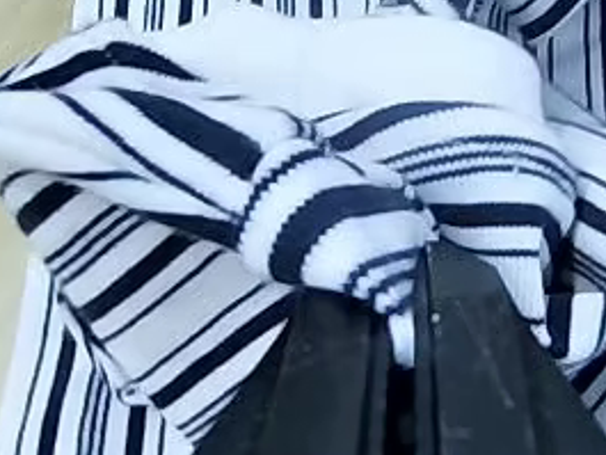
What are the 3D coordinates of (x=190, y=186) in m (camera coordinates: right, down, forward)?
(-0.013, -0.005, 0.089)

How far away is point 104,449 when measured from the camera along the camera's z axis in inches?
5.74

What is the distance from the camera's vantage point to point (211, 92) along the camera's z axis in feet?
0.31

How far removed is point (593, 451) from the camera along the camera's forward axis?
2.23 inches

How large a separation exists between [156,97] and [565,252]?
0.06m

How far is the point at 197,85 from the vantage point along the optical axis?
9.6 cm

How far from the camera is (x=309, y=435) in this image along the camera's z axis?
0.06 metres

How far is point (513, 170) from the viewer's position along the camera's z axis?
0.09 m

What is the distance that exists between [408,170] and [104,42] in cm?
4.4

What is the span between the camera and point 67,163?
0.322 feet

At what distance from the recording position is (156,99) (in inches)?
3.74

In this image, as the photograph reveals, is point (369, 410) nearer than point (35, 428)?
Yes

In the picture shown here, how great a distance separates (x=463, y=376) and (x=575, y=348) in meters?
0.04

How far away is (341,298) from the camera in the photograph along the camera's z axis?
76 mm

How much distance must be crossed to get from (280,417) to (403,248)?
0.93 inches

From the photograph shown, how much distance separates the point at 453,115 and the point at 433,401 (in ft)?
0.14

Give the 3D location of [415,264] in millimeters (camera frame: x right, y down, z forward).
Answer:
(13, 4, 78)

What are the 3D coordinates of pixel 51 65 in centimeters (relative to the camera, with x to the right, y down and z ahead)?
(-3.2, -2.1, 9.9)
